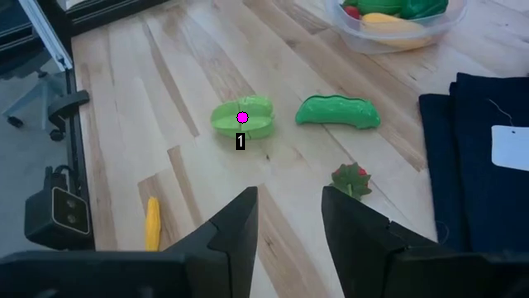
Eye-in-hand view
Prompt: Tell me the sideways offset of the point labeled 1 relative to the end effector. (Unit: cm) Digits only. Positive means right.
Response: -3.6

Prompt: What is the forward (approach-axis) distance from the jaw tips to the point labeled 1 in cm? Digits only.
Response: 19.2

